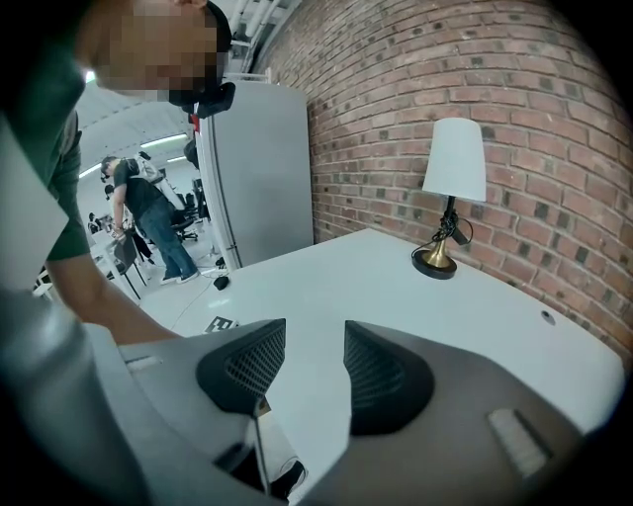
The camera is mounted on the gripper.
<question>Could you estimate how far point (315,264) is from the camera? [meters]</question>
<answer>About 0.424 m.</answer>
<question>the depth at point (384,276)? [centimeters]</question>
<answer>About 35.2 cm.</answer>
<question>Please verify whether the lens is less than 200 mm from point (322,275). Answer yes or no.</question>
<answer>No.</answer>
